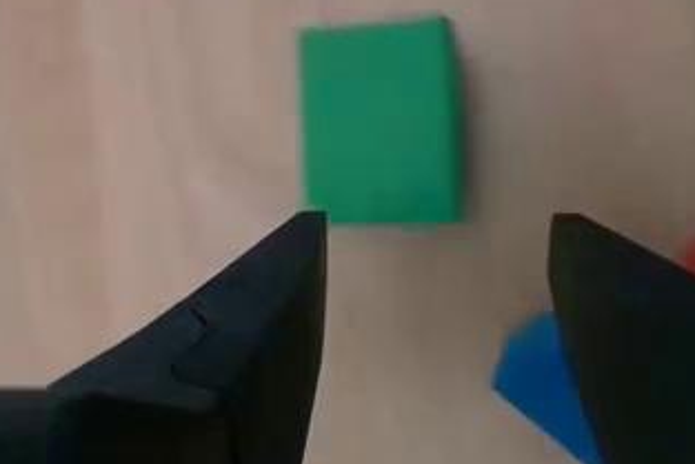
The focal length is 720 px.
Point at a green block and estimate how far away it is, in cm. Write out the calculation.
Pixel: (378, 120)
Edge pixels: (383, 23), (383, 225)
Apparent span = 225 - 23 = 202 px
True span: about 3.7 cm
Distance from the camera = focal length * true span / apparent span = 720 * 3.7 / 202 = 13.2 cm
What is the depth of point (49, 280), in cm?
17.0
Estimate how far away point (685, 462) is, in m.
0.069
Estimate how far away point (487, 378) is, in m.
0.145
